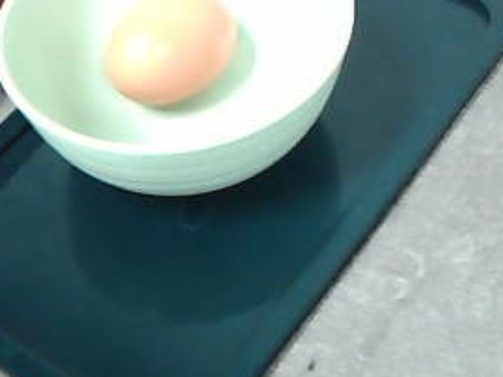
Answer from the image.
The way the pale egg @ (170, 47) must go, vertically in the frame, to land at the tray @ (136, 308) is down.
For the tray @ (136, 308) to be centred across the width of the image, it must move to the right.
